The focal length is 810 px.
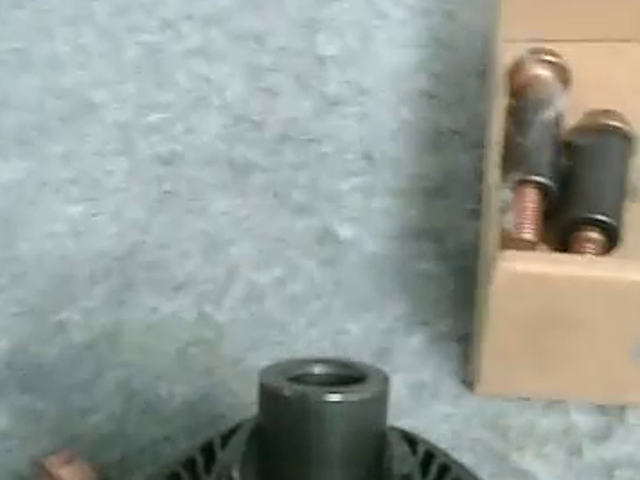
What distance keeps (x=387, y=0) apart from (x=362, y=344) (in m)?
0.161

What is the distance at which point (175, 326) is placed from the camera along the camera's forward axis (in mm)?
226

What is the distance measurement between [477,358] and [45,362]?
115 millimetres

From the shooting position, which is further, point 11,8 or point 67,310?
point 11,8

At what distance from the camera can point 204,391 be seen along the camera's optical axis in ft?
0.694

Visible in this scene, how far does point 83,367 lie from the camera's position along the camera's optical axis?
0.720 feet

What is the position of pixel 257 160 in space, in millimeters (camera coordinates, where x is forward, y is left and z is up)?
(268, 20, 26)

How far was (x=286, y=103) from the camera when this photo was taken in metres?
0.286

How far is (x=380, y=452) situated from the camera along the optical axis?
0.118m

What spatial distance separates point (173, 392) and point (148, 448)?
0.016 metres

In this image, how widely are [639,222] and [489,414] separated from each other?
3.15 inches

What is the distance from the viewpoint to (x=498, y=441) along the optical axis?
0.638ft

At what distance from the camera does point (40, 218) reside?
25.7 centimetres

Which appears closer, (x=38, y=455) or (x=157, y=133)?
(x=38, y=455)

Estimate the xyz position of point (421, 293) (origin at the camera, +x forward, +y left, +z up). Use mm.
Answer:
(227, -29, -15)

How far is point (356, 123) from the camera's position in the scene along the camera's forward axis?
0.905 feet

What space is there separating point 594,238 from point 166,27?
18.6cm

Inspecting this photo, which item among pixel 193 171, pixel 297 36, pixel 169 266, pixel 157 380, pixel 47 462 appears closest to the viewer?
pixel 47 462

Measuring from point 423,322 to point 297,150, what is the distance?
0.080 m

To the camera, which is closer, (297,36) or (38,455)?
(38,455)

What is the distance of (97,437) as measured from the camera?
0.673 feet

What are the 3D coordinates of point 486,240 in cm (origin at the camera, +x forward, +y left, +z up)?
(18.2, -3.8, 0.0)

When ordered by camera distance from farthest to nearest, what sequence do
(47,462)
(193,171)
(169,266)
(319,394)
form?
1. (193,171)
2. (169,266)
3. (47,462)
4. (319,394)
